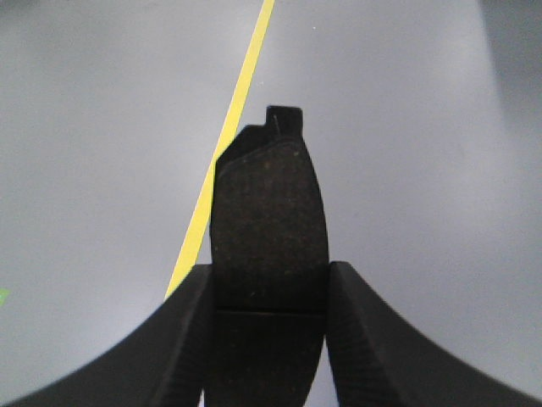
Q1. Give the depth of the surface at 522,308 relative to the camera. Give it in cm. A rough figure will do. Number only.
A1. 108

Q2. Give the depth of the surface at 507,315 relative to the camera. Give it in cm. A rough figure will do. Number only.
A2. 107

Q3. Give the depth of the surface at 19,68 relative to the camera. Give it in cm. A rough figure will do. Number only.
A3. 185

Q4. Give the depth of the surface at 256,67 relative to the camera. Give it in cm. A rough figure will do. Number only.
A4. 177

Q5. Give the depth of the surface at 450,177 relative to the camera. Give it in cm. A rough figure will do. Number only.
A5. 135

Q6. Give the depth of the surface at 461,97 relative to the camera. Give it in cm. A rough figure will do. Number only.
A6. 157

